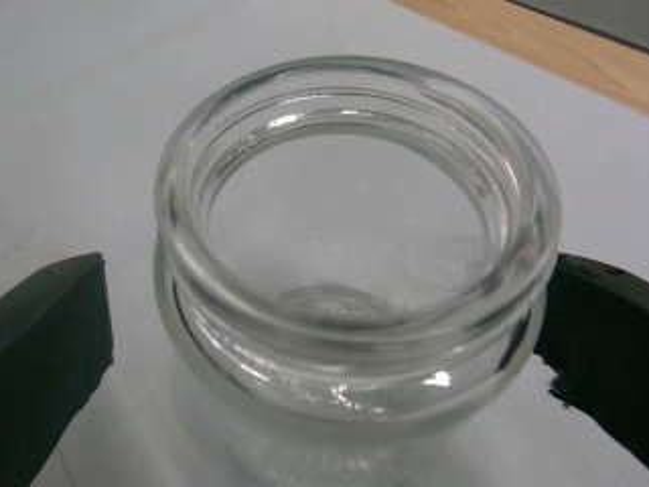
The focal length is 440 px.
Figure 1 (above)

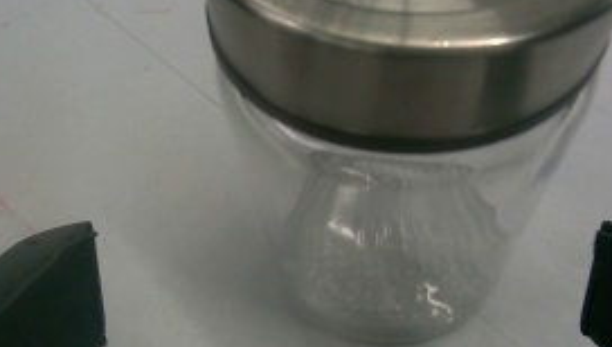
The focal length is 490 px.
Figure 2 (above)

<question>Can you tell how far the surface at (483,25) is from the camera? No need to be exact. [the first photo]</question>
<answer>32cm</answer>
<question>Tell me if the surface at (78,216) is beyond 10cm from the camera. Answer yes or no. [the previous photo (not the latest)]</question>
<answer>Yes</answer>
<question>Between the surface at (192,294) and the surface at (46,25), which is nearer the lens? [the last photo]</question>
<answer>The surface at (192,294)</answer>
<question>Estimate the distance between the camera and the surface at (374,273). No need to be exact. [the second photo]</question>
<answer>16cm</answer>
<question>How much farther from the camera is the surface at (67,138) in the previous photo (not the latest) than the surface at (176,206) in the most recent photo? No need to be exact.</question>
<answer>4cm</answer>
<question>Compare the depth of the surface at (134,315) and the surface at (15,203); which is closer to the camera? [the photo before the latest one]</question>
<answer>The surface at (134,315)</answer>
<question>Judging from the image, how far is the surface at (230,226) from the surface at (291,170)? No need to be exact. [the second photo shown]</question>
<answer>3cm</answer>
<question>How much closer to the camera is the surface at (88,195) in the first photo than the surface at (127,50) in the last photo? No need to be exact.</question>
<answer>4cm</answer>
